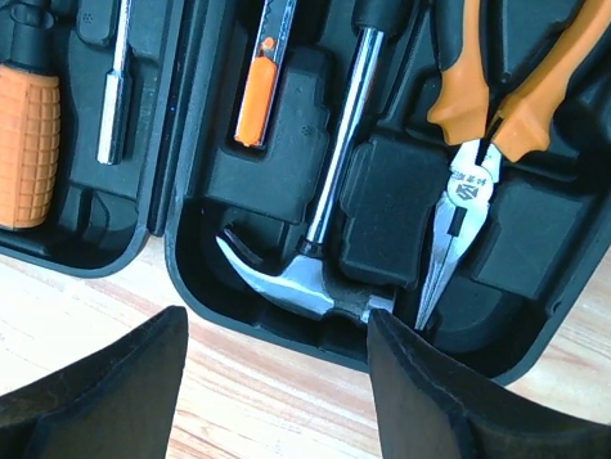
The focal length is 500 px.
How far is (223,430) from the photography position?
0.24 metres

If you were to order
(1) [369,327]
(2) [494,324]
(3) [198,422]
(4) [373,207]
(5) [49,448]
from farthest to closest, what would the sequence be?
1. (3) [198,422]
2. (2) [494,324]
3. (4) [373,207]
4. (1) [369,327]
5. (5) [49,448]

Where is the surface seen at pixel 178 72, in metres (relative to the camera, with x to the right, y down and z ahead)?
(-0.044, -0.054, 0.175)

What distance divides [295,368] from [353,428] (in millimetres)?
41

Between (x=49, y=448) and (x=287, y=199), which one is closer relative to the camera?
(x=49, y=448)

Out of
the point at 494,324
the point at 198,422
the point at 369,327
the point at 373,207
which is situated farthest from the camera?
the point at 198,422

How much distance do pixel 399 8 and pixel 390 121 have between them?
0.04m

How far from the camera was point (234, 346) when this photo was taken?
232mm

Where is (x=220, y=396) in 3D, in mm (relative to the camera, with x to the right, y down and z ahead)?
(-42, 82, 240)

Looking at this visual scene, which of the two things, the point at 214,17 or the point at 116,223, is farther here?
the point at 116,223

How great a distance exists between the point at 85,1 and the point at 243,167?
0.263 feet

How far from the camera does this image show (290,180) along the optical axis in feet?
0.59

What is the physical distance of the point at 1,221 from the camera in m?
0.20

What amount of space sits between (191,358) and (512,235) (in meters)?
0.15

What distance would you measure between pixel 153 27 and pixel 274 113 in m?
0.05

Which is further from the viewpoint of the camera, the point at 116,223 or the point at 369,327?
the point at 116,223

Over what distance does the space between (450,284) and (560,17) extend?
9.7cm

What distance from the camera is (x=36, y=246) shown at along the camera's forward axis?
0.20 meters

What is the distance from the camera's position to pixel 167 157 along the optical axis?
7.18 inches

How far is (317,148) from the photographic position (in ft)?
0.58

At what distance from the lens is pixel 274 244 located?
0.683 feet

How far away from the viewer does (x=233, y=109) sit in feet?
0.59

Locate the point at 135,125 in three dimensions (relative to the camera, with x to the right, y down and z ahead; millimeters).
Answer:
(-66, -40, 194)
